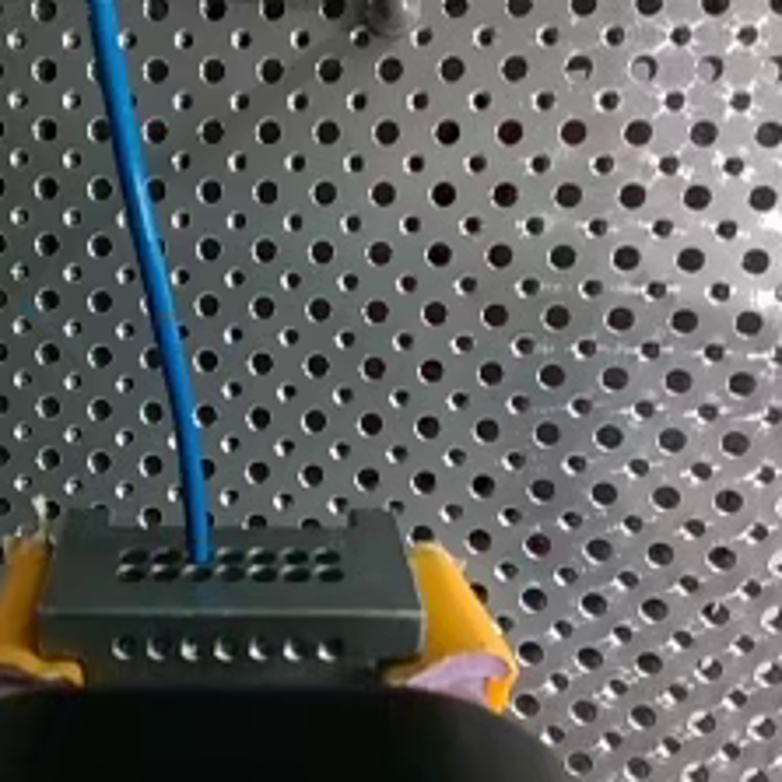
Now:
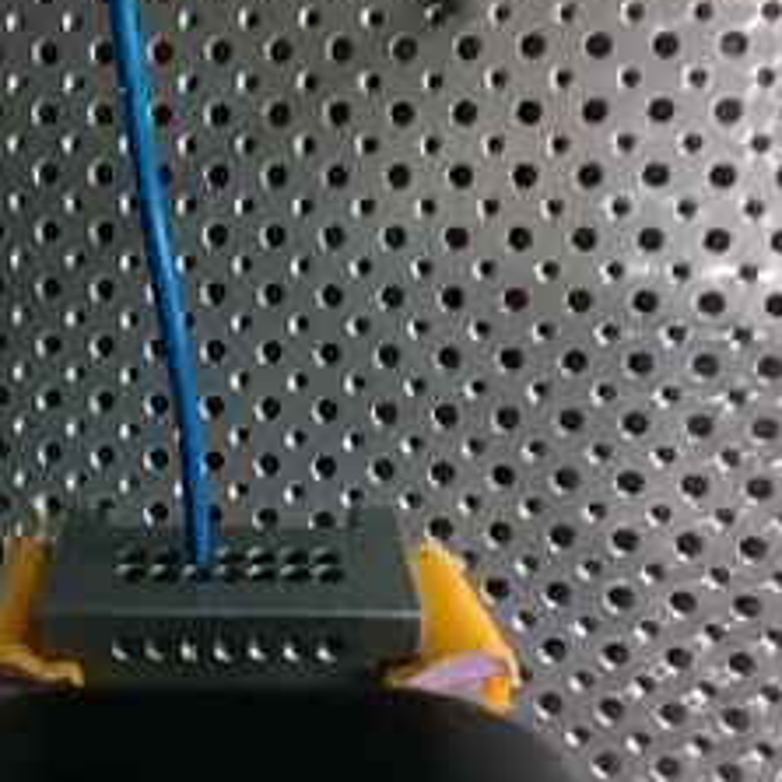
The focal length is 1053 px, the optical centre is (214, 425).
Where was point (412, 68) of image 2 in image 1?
[337, 89]
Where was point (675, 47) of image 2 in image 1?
[587, 70]
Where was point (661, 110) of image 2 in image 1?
[574, 131]
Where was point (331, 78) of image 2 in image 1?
[262, 99]
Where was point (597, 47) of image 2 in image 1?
[513, 70]
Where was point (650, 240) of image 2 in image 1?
[565, 255]
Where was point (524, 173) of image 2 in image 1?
[443, 191]
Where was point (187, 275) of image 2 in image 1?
[129, 286]
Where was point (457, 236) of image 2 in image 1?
[382, 252]
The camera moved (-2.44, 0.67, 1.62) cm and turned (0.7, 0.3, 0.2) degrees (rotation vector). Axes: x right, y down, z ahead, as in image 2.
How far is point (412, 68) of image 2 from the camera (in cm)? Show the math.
Same point in image 1: (337, 89)
Lens distortion: small
Without the rotation = (337, 89) rotated by (-0.7, -0.3, -0.2) degrees = (330, 103)
Shift in x = 330 - 412 = -82 px
Pixels from centre = 330 - 214 = 116 px
Depth = (focal length · move right - pixels from centre · move ahead) / shift = (1053 · (-2.44) - 116 · 1.62) / (-82) = (-2569.32 - 187.92) / (-82) = -2757.24 / (-82) = 33.6 cm
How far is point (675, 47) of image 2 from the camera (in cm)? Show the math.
Same point in image 1: (587, 70)
Lens distortion: small
Without the rotation = (587, 70) rotated by (-0.7, -0.3, -0.2) degrees = (578, 84)
Shift in x = 578 - 675 = -97 px
Pixels from centre = 578 - 214 = 364 px
Depth = (focal length · move right - pixels from centre · move ahead) / shift = (1053 · (-2.44) - 364 · 1.62) / (-97) = (-2569.32 - 589.68) / (-97) = -3159 / (-97) = 32.6 cm
